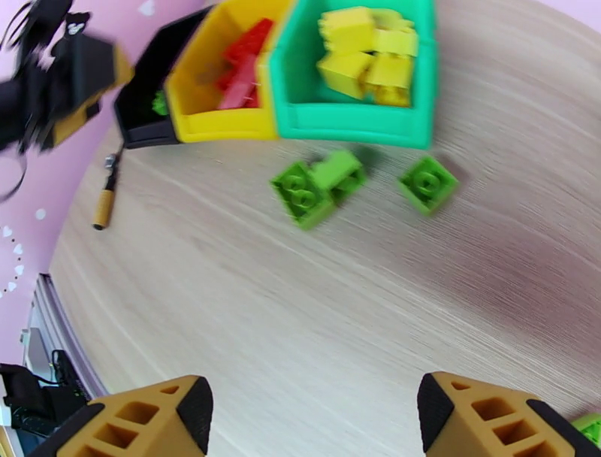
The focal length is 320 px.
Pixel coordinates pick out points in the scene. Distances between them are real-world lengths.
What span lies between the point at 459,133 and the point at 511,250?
103 millimetres

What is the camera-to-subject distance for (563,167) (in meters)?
0.185

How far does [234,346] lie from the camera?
0.250 meters

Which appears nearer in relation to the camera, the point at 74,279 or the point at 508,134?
the point at 508,134

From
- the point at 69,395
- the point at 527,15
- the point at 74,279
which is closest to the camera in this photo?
the point at 527,15

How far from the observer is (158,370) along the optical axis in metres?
0.274

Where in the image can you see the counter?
[300,316]

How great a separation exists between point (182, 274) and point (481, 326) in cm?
26.5

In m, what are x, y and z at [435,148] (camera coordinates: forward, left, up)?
(0.231, -0.100, 0.070)

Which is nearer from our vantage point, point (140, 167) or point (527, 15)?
point (527, 15)

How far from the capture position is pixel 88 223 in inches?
15.46

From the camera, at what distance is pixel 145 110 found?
35.5 cm

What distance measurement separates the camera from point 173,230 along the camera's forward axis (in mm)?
310

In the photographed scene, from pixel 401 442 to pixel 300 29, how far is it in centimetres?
33.4

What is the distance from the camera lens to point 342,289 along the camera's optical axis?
0.756 ft

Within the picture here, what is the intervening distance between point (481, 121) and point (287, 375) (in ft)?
0.849

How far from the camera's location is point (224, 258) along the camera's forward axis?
27.6cm

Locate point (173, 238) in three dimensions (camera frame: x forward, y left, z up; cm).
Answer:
(30.6, 14.2, -0.2)
